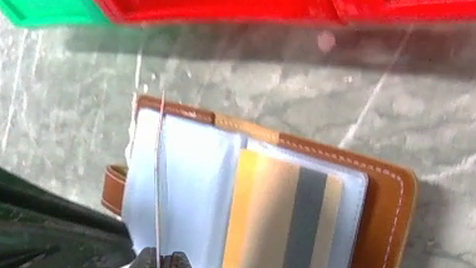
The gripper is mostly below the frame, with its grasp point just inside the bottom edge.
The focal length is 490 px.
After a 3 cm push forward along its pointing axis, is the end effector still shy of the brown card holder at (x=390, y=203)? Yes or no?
No
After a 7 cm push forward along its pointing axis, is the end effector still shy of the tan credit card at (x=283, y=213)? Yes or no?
No
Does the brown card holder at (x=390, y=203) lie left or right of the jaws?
Right
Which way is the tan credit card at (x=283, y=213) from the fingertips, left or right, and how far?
Right by 40 mm
